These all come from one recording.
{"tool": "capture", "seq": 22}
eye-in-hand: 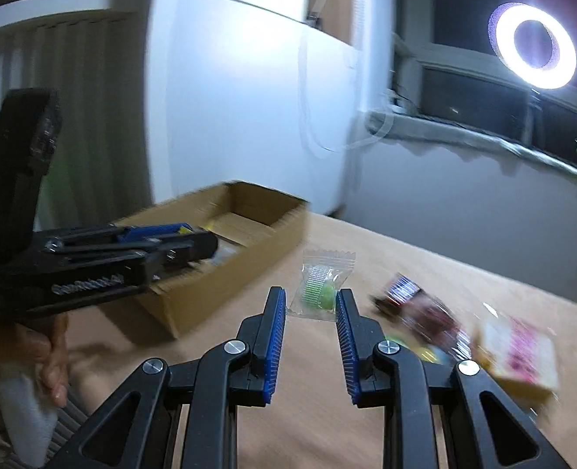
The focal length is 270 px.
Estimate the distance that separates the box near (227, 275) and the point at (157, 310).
80mm

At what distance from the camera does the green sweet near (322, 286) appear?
129mm

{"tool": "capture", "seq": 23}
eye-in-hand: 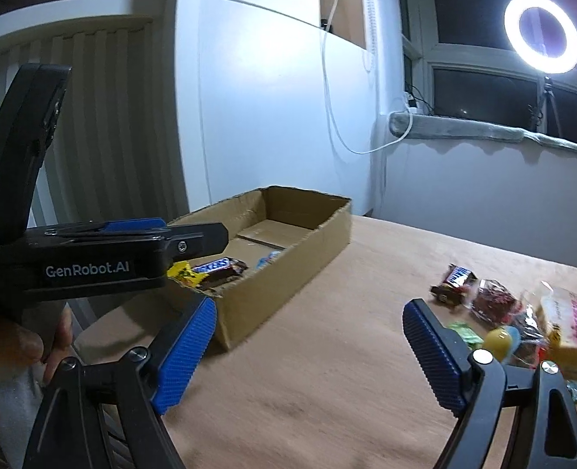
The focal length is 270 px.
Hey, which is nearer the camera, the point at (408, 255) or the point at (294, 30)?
the point at (408, 255)

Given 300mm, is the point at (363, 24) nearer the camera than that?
nope

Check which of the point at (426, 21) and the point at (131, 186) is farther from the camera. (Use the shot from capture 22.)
the point at (426, 21)

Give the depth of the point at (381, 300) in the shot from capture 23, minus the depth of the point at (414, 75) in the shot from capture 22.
-921mm

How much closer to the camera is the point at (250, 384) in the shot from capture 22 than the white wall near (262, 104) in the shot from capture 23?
343mm

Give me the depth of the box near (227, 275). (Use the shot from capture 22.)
265mm

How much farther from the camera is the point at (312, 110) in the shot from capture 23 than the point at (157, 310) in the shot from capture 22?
304mm

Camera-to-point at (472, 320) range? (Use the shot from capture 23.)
212mm

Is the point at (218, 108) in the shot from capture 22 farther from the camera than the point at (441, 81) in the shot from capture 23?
nope

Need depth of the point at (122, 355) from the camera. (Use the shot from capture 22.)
202mm

